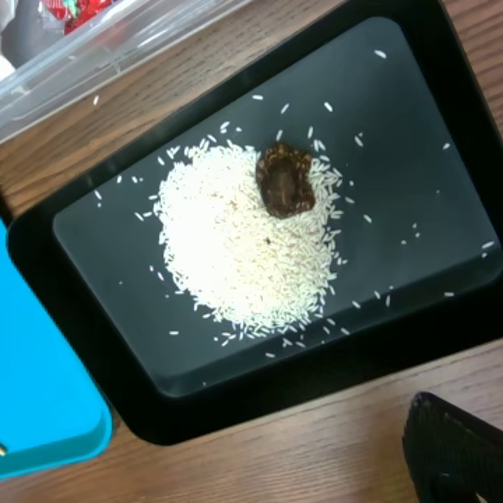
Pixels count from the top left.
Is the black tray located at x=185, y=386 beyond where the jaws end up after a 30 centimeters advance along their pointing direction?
no

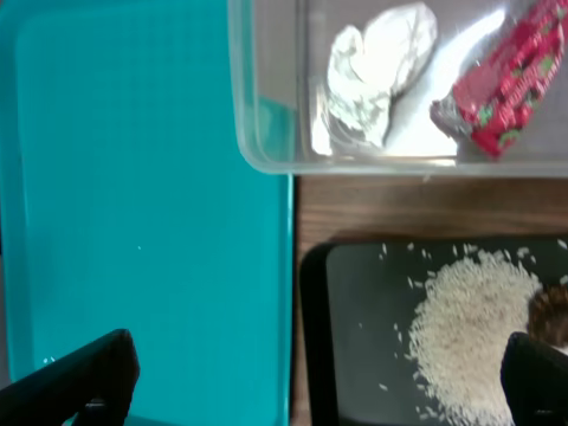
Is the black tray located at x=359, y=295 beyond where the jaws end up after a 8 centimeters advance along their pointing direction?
yes

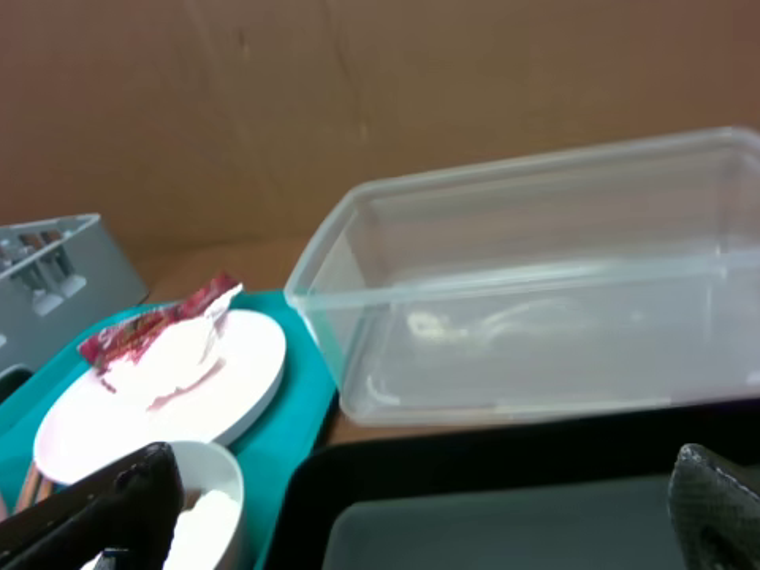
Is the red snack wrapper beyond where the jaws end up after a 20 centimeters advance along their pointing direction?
yes

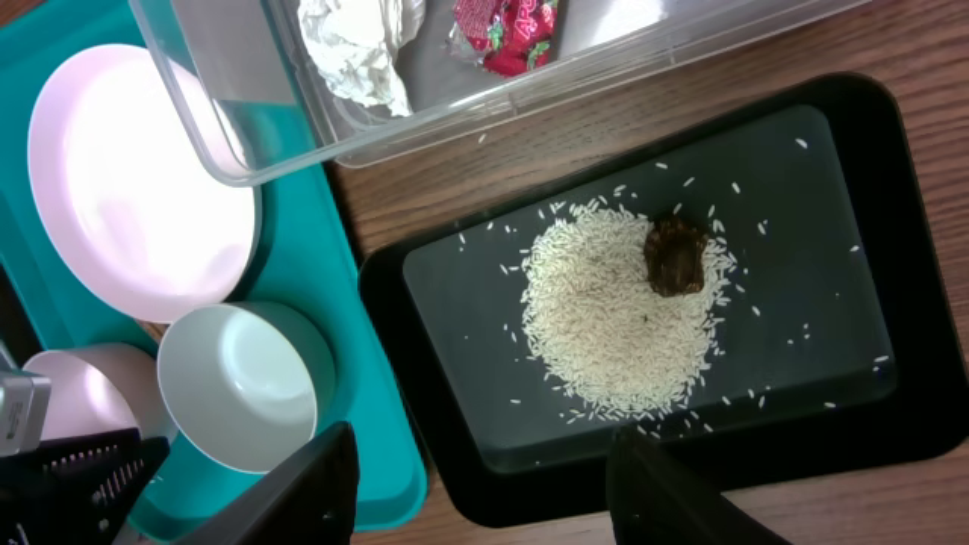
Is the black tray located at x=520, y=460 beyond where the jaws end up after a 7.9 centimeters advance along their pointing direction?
yes

